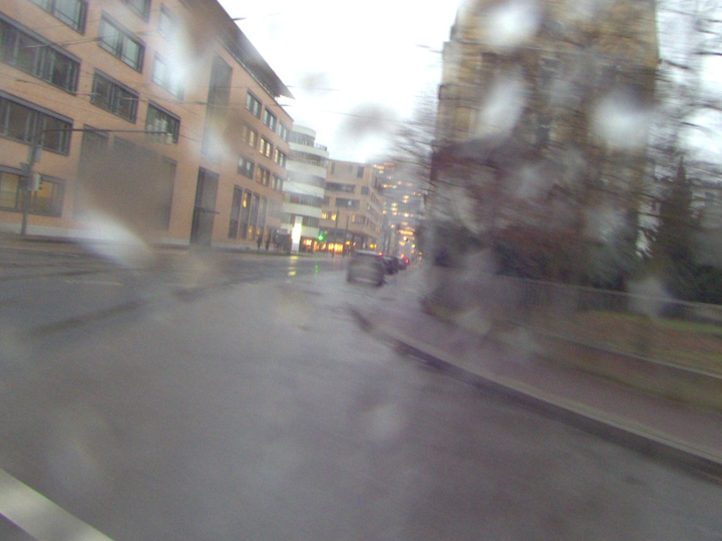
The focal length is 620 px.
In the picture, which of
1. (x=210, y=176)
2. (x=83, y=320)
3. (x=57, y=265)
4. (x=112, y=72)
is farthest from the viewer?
(x=210, y=176)

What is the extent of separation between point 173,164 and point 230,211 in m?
15.4

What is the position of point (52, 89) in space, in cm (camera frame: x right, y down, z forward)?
(-1721, -974, 3475)

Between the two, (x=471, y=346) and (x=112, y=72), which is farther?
(x=112, y=72)

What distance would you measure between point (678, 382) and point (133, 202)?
43.5m

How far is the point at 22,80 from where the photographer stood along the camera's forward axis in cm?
3207

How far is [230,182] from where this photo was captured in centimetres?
6623

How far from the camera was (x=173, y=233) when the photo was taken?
5342 cm

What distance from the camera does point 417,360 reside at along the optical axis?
9.65 meters

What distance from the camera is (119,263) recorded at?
21.7 m

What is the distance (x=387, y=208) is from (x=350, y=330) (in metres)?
6.47

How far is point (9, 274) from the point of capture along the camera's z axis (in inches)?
530

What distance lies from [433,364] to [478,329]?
3.37 m

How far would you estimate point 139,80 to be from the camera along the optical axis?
4421cm

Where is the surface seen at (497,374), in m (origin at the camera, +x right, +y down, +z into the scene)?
(1.93, 1.40, 8.67)

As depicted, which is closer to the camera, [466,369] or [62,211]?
[466,369]

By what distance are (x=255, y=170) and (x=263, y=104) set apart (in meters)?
7.76

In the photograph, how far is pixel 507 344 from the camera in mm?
11269

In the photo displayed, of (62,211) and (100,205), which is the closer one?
(62,211)

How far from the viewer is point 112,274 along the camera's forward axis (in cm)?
1656

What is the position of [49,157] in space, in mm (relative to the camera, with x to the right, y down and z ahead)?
(-17604, -6172, 35266)

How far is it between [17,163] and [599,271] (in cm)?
3143

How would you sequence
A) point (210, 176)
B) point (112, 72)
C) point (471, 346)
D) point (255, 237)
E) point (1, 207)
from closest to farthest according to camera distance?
1. point (471, 346)
2. point (1, 207)
3. point (112, 72)
4. point (210, 176)
5. point (255, 237)
